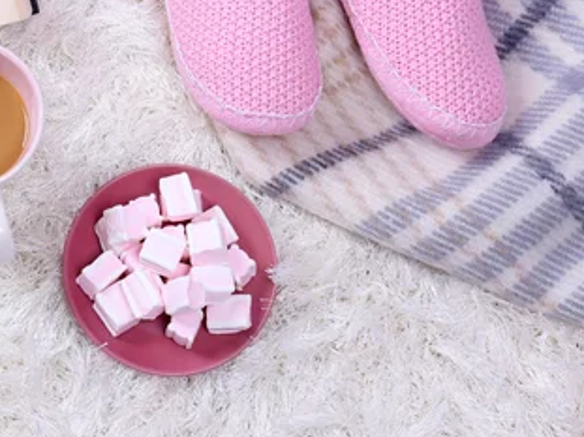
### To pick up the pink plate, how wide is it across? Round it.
Edge to edge, the pink plate spans 0.14m.

